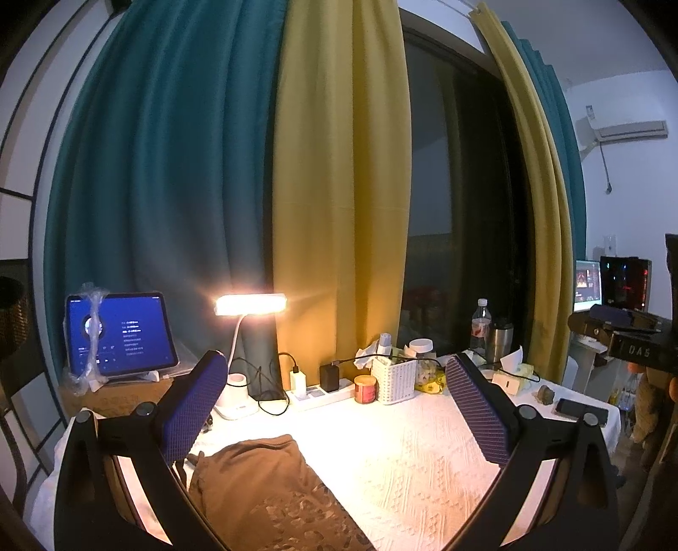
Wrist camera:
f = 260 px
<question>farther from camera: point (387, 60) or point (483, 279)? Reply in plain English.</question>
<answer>Point (483, 279) is further.</answer>
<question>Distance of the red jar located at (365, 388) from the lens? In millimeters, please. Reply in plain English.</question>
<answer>Roughly 607mm.</answer>
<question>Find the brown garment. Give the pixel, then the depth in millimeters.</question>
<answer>(271, 488), 292mm</answer>
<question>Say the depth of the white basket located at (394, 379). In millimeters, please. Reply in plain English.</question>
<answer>Its depth is about 596mm.</answer>
